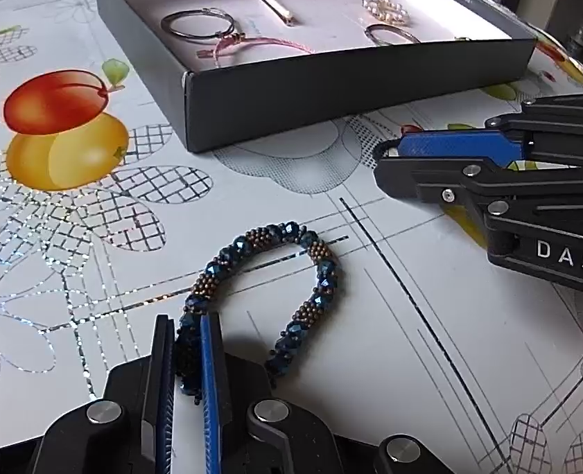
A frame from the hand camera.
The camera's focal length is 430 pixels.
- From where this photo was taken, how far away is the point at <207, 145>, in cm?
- Approx. 17.7 cm
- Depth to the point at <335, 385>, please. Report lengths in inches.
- Approx. 5.1 in
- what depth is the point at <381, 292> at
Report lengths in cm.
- Approx. 15.5 cm
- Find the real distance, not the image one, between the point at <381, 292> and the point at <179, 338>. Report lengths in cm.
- Approx. 7.5 cm
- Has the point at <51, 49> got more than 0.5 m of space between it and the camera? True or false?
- False
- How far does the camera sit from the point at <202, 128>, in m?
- Approx. 0.168 m
